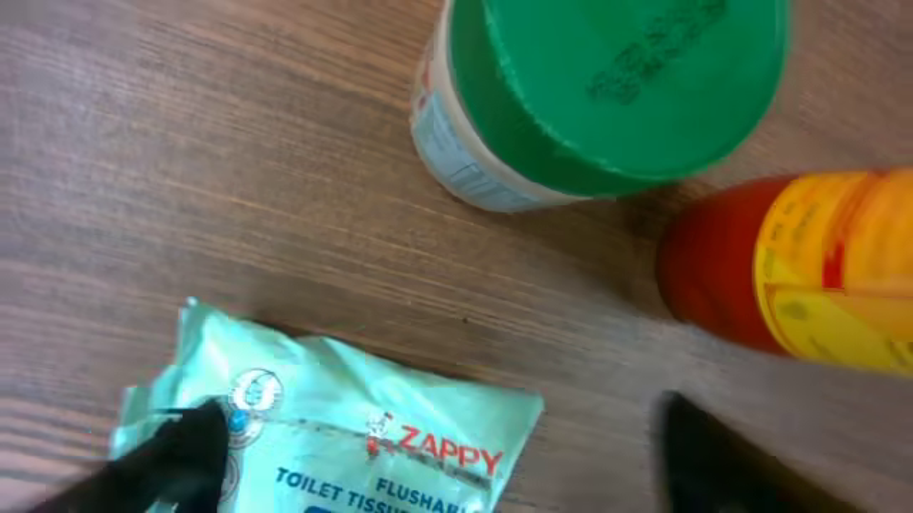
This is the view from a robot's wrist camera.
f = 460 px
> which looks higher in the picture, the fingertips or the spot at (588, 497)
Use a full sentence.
The fingertips are higher in the picture.
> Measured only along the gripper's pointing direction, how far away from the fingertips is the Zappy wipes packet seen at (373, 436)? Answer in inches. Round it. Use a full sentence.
Moving straight along its axis, the tool tip reaches the level of the Zappy wipes packet seen at (373, 436) after 1 in.
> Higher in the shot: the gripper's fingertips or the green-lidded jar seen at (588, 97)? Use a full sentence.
In the shot, the green-lidded jar seen at (588, 97) appears higher than the gripper's fingertips.
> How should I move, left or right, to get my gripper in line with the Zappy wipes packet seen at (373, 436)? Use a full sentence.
In the photo, the Zappy wipes packet seen at (373, 436) is found to the left of the gripper.
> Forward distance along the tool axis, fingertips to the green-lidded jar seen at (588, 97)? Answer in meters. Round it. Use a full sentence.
The approach-axis offset between the TCP and the green-lidded jar seen at (588, 97) is 0.02 m.
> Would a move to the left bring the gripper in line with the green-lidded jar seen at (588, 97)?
Nope.
